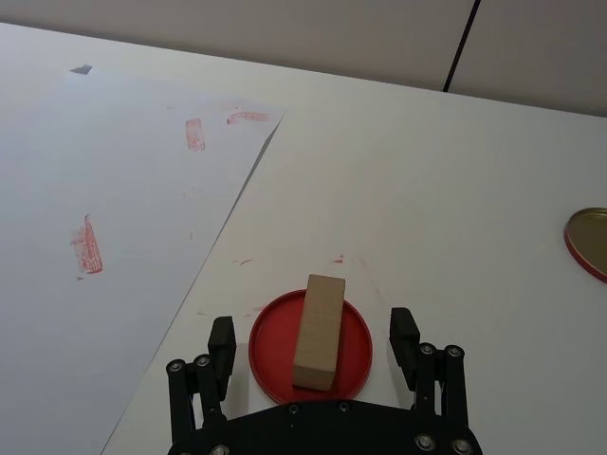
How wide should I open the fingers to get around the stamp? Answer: 1.7 centimetres
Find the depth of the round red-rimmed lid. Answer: 24.6 centimetres
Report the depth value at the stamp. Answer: 16.3 centimetres
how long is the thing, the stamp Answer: 5.1 centimetres
